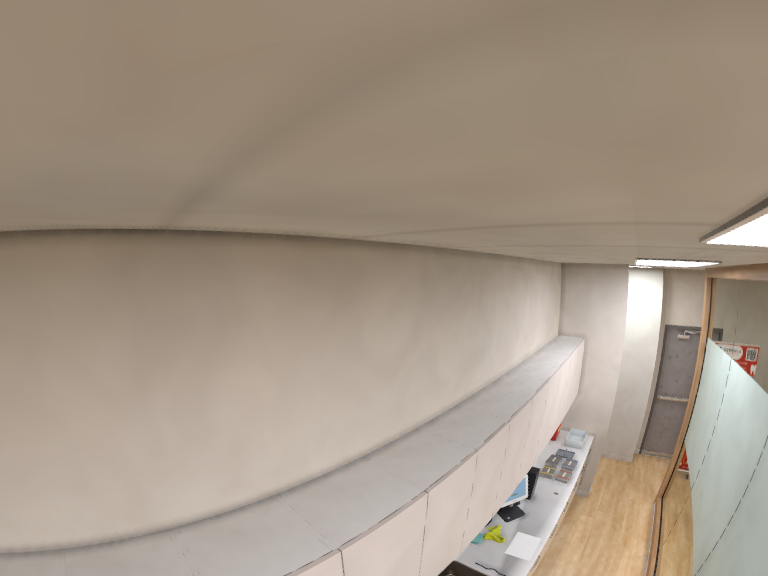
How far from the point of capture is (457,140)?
8.91 inches

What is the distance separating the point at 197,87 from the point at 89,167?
190 mm

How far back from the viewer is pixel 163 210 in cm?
44.1

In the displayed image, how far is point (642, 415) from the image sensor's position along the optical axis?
3394mm

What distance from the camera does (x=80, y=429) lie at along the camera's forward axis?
0.48 m

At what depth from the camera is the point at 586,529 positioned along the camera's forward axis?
2.41 m

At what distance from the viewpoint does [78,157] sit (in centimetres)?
17.2

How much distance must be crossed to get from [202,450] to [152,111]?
89.0cm

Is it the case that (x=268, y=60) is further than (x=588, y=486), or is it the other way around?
(x=588, y=486)

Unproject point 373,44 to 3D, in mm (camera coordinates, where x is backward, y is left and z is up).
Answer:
(-114, 5, 107)

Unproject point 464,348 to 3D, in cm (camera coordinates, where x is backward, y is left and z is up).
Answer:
(-170.6, -43.9, -33.0)

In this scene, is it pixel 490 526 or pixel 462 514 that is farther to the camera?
pixel 490 526

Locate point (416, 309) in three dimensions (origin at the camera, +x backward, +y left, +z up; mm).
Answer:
(-1377, -139, -92)

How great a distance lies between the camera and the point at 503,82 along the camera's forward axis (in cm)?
13.8

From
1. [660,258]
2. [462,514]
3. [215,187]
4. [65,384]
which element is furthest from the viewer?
[660,258]

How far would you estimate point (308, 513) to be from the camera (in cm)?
81.5

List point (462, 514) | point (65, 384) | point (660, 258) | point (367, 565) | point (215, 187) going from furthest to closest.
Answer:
point (660, 258), point (462, 514), point (367, 565), point (65, 384), point (215, 187)

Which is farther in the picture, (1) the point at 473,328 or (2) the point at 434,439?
(1) the point at 473,328

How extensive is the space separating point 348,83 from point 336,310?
946 millimetres

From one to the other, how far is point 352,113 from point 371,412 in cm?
118.6

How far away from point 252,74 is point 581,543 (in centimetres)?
415.3

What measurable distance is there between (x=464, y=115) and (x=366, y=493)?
110.9 centimetres

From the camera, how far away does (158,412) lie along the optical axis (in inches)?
25.38
